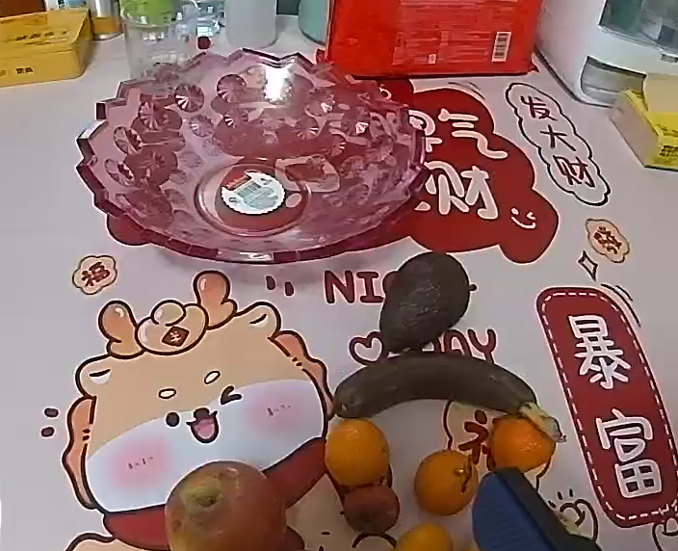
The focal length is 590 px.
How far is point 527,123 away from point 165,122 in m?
0.408

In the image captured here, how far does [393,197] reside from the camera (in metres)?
0.447

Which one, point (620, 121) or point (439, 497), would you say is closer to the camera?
point (439, 497)

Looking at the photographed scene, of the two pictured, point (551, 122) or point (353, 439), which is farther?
point (551, 122)

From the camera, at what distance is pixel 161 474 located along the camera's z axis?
0.336 m

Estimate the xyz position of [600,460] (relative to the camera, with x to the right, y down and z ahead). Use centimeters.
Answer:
(19.6, 12.9, 38.9)

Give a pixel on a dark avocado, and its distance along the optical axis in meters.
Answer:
(423, 298), 0.400 meters

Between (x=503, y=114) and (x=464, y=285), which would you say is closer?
(x=464, y=285)

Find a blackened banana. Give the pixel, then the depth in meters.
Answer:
(435, 384), 0.379 meters

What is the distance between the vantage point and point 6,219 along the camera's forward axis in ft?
1.487

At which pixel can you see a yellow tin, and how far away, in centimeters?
(13, 50), 55.9 centimeters

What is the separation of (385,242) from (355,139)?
102 mm

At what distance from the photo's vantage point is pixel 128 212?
0.398 m

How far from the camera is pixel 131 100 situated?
48.2 cm

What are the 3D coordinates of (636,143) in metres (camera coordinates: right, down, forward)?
(0.372, -0.163, 0.656)

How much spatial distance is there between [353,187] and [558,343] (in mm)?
212

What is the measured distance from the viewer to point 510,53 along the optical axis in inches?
27.37

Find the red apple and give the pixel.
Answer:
(225, 524)

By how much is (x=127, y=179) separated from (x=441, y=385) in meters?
0.285

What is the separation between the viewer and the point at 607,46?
0.633m

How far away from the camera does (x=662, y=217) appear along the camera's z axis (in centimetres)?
58.7

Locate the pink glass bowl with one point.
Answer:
(137, 137)
